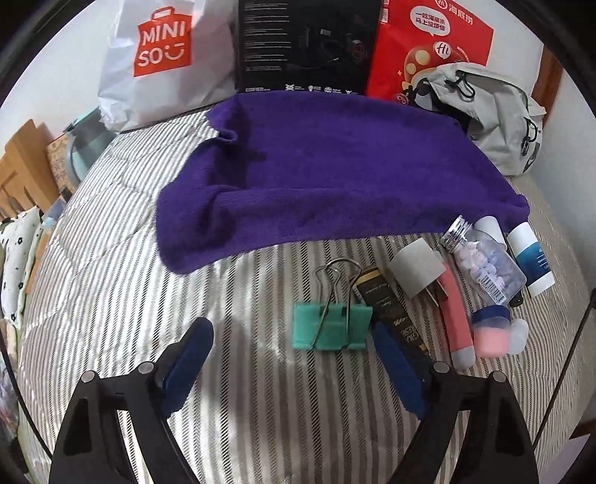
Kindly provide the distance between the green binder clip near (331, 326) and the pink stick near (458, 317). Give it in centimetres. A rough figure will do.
~9 cm
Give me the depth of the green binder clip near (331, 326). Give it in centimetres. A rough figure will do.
~12 cm
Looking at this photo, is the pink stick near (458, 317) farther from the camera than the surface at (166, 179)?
no
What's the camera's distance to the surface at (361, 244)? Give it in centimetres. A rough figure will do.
~16 cm
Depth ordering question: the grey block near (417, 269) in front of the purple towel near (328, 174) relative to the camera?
yes
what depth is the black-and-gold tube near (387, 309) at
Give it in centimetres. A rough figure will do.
~12 cm
